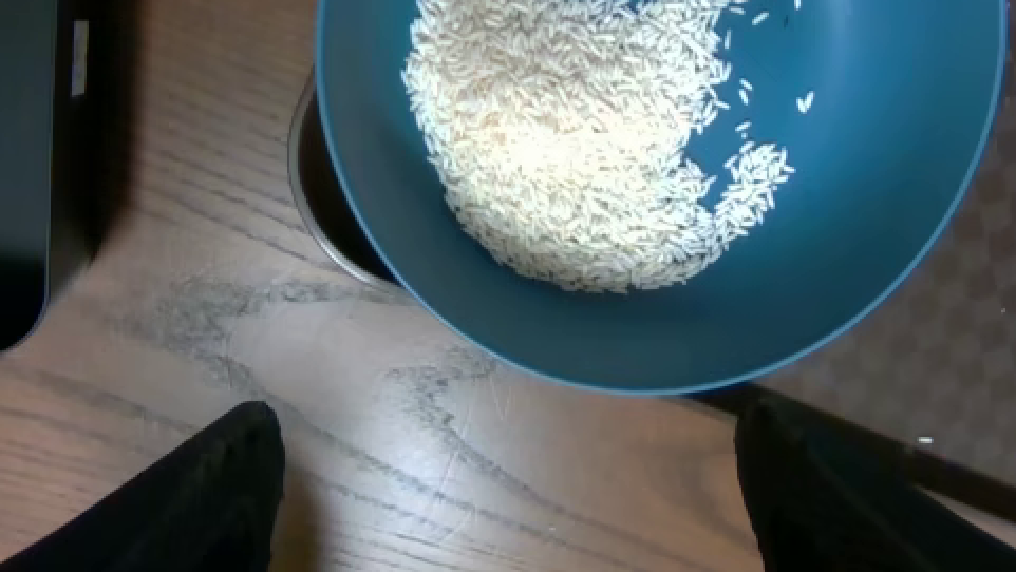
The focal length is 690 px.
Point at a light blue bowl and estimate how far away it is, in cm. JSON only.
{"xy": [890, 43], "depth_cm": 22.7}
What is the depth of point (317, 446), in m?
0.265
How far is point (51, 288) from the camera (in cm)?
19.8
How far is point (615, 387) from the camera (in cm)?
20.8
